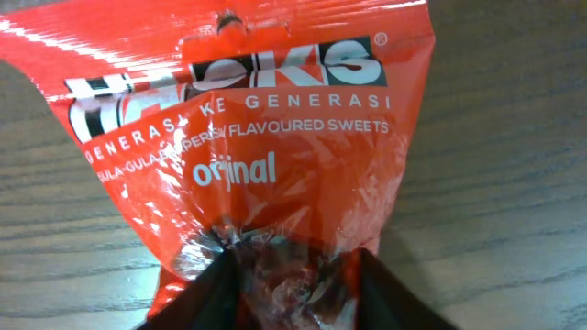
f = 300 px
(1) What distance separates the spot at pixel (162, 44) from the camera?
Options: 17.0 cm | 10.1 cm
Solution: 10.1 cm
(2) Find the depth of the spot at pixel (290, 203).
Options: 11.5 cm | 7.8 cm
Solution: 7.8 cm
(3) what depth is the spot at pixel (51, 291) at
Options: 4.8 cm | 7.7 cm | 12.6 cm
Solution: 12.6 cm
